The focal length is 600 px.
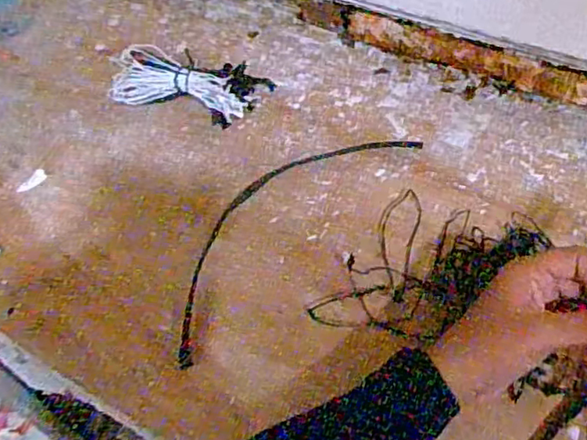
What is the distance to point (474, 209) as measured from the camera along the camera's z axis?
1.711 ft

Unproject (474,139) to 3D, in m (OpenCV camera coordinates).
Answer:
(0.179, -0.080, 0.575)

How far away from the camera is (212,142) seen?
2.039ft

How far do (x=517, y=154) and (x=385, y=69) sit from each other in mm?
182

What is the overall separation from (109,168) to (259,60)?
20.0cm

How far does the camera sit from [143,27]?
2.450ft

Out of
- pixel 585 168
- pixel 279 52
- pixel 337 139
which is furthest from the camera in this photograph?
pixel 279 52

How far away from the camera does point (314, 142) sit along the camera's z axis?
600 millimetres

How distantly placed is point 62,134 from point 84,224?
12.0cm

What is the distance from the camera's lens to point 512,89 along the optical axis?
60.1 cm

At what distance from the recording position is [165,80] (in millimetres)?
625

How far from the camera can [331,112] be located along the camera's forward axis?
2.035ft

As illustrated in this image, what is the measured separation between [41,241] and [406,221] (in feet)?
1.053

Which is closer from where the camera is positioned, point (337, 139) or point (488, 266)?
point (488, 266)

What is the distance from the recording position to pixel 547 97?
0.585 meters

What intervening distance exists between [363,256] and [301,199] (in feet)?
0.285

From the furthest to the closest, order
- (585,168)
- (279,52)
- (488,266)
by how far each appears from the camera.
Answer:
(279,52) → (585,168) → (488,266)

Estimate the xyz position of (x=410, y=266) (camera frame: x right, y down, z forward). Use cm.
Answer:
(9.8, 3.8, 49.5)

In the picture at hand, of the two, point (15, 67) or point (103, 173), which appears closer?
point (103, 173)

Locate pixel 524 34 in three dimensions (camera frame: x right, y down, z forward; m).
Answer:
(0.228, -0.183, 0.558)

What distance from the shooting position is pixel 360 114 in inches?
24.21

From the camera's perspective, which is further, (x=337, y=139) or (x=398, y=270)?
(x=337, y=139)

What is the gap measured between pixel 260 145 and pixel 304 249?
0.138 metres
